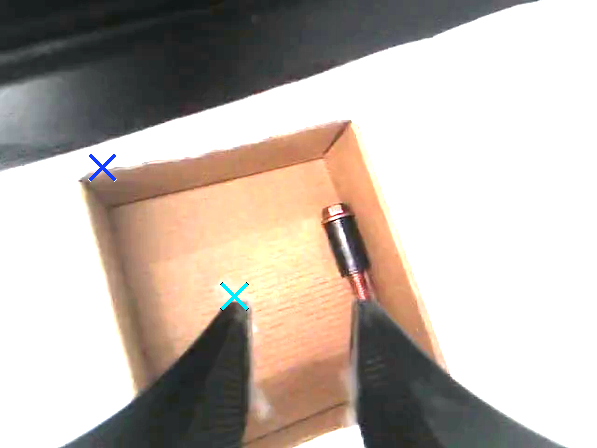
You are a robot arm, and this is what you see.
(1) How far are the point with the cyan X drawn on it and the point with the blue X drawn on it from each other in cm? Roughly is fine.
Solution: 13
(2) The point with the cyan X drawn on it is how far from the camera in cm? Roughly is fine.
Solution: 29
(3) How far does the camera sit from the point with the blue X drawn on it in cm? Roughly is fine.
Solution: 32
